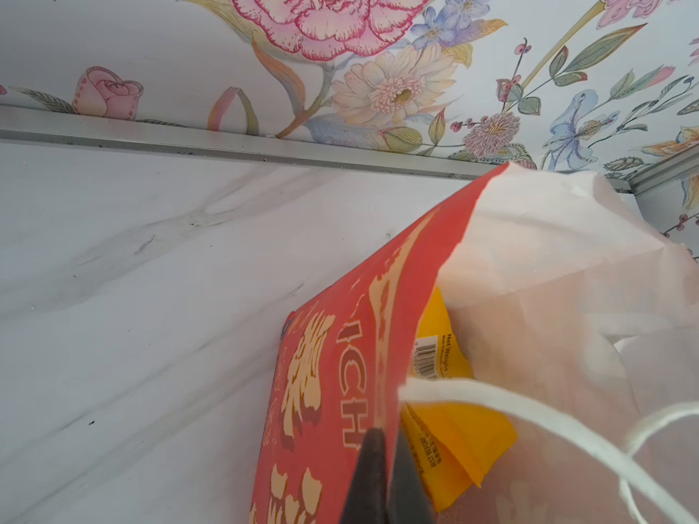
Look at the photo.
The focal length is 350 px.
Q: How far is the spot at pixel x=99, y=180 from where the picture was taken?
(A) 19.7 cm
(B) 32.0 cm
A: B
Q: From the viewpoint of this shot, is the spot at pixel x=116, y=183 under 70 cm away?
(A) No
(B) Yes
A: B
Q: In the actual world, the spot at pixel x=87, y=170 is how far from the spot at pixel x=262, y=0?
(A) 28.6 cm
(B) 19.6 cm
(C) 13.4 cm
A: B
